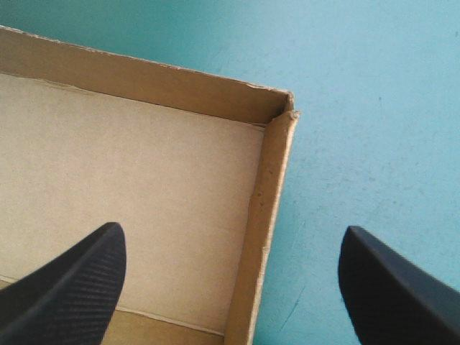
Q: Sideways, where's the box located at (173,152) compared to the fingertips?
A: left: 4.3 cm
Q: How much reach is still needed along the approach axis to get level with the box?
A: 14.4 cm
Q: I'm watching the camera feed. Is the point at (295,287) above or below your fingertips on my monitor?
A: below
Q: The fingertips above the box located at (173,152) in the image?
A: no
